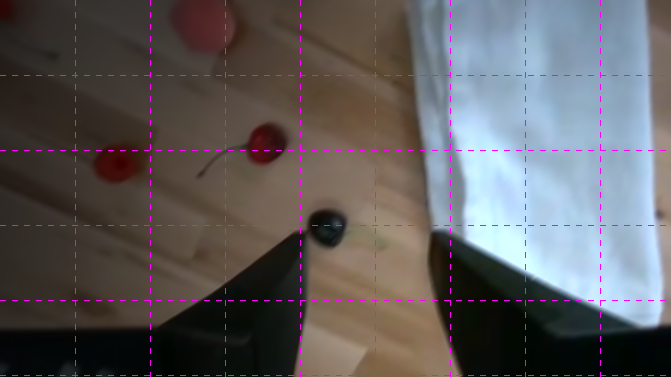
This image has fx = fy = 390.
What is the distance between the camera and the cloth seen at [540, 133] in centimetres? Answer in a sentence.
Looking through the camera, the cloth seen at [540, 133] is about 21.5 centimeters away.
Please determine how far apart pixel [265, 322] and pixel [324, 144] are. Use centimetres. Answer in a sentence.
The straight-line distance between pixel [265, 322] and pixel [324, 144] is 18.4 centimeters.
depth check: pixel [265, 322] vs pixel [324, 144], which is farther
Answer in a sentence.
Comparing pixel [265, 322] with pixel [324, 144], the object at greater depth is pixel [324, 144].
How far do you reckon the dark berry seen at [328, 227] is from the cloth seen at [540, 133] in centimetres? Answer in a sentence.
The actual distance between the dark berry seen at [328, 227] and the cloth seen at [540, 133] is close to 13.3 centimeters.
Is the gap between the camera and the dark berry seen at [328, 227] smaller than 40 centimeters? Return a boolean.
True
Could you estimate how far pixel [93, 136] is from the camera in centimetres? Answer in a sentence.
From where the picture was taken, pixel [93, 136] is about 24.8 centimeters away.
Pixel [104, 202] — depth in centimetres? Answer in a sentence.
Pixel [104, 202] has a depth from the camera of 26.3 centimeters.
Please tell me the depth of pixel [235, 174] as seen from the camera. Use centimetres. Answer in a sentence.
Along the camera's viewing axis, pixel [235, 174] is 25.1 centimeters out.
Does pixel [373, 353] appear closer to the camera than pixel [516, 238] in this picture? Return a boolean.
False
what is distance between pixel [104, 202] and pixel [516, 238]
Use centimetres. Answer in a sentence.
Between pixel [104, 202] and pixel [516, 238], the distance is 27.1 centimeters.
